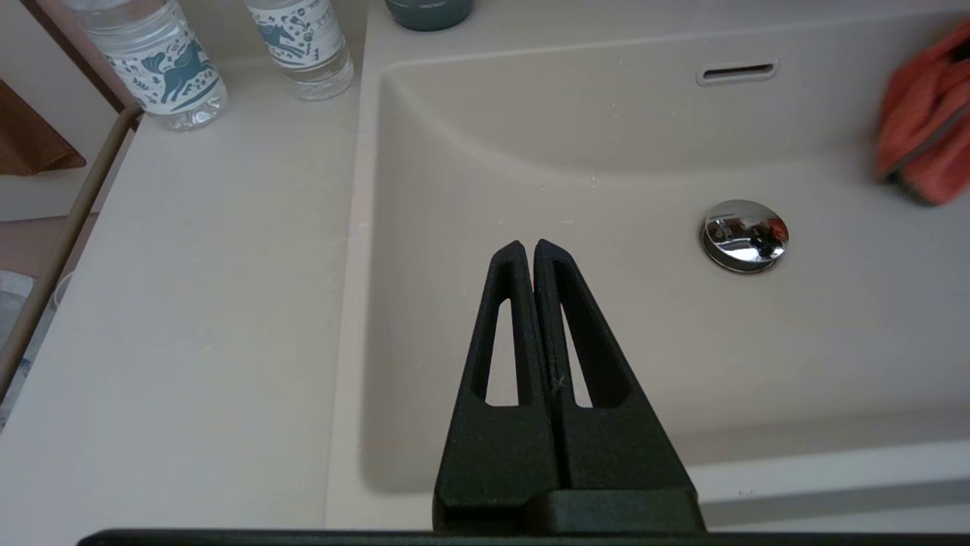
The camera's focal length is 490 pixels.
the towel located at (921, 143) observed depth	32.0 cm
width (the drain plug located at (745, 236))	5.6 cm
